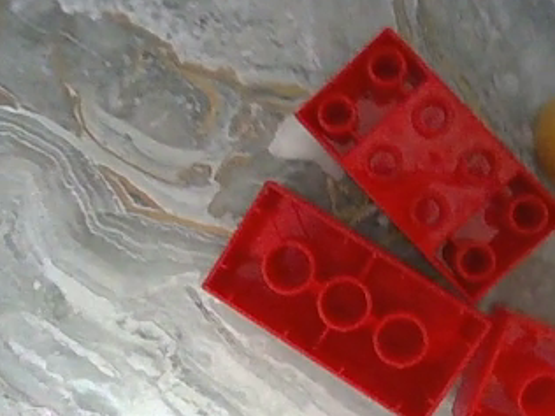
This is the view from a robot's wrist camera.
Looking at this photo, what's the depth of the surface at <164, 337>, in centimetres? 19.4cm.
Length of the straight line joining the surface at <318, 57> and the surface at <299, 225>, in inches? 2.0in.
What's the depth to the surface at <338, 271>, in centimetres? 16.8cm.
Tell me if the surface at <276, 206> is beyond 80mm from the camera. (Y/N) Y.
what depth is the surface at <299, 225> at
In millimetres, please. 169mm.
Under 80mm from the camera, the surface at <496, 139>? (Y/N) N.
